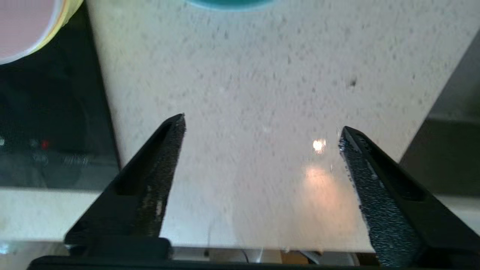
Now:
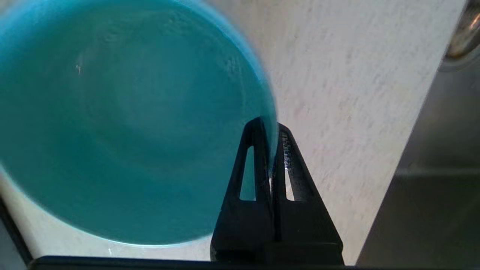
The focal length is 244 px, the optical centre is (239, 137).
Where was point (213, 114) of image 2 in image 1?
out of view
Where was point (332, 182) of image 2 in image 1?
[397, 51]
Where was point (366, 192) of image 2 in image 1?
[428, 71]
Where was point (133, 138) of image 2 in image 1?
out of view
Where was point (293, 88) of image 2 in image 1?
out of view
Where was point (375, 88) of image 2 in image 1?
out of view
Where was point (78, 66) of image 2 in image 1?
out of view
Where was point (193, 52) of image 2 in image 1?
out of view
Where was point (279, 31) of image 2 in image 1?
out of view
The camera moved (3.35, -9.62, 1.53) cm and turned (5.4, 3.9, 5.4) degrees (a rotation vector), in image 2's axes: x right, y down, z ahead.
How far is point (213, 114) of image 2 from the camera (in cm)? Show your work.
Match in image 1: out of view, so can't triangulate
Estimated depth ≈ 15.1 cm
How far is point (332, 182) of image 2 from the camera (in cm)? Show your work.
Match in image 1: (397, 51)
Lens distortion: small
Corrected for the turn = (397, 51) rotated by (-5.4, -3.9, -5.4) degrees = (363, 66)
Disparity in y = 66 - 182 = -116 px
Pixels from centre = 66 - 137 = -71 px
Depth = (focal length * move down - pixels from centre * move ahead) / disparity = (244 * (-9.62) - (-71) * 1.53) / (-116) = (-2347.28 - (-108.63)) / (-116) = -2238.65 / (-116) = 19.3 cm
